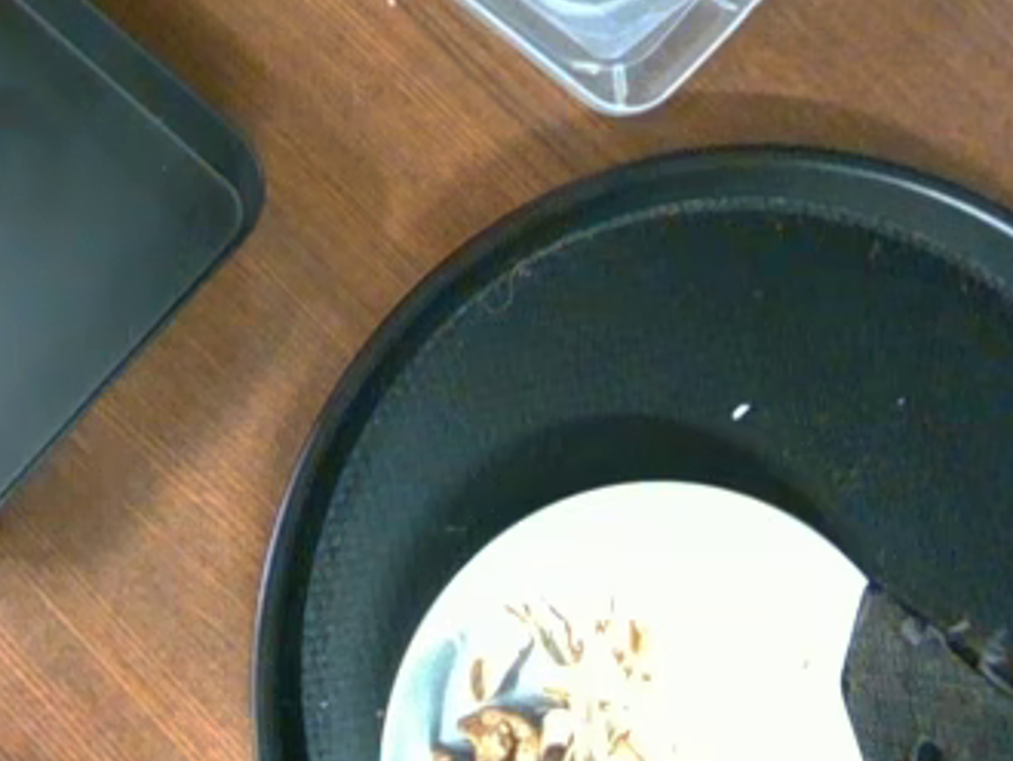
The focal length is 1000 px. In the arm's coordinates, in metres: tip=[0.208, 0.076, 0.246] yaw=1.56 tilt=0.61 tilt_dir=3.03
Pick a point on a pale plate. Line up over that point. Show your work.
Pale plate: at (710, 563)
Spot straight below the gripper: (317, 497)
Offset right in the image: about 0.137 m
Offset up in the image: about -0.023 m
Image right, in the arm's axes = (cos(yaw), sin(yaw)) = (cos(1.56), sin(1.56)) = (0.011, 1.000)
Image up, in the arm's axes = (-sin(yaw), cos(yaw)) = (-1.000, 0.011)
Move = offset right * image right + offset up * image up = 0.137 * (0.011, 1.000) + (-0.023) * (-1.000, 0.011) = (0.025, 0.137) m
Target = tip + move = (0.208, 0.076) + (0.025, 0.137) = (0.233, 0.213) m
Length of the move = sqrt(0.025^2 + 0.137^2) = 0.139 m
Lined up before moving (within 0.02 m)? 0.139 >= 0.02, so no
